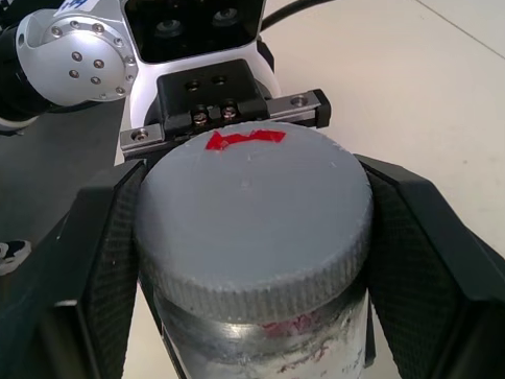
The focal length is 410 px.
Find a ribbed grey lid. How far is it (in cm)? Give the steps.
Location: (254, 229)
Opposite edges: (137, 222), (369, 222)
Size in pixels = 369 - 137 = 232 px
Actual size: about 4.5 cm
Distance = focal length * actual size / size in pixels = 410 * 4.5 / 232 = 8.0 cm
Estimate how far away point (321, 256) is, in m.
0.071
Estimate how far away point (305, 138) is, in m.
0.095
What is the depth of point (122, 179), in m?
0.086
